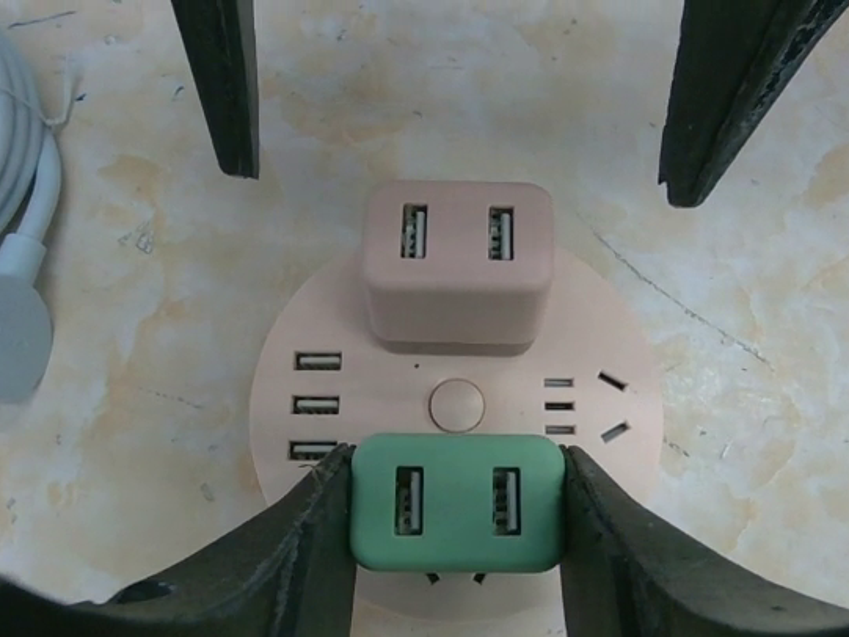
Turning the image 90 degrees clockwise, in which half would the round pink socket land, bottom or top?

bottom

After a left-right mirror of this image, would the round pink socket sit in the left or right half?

left

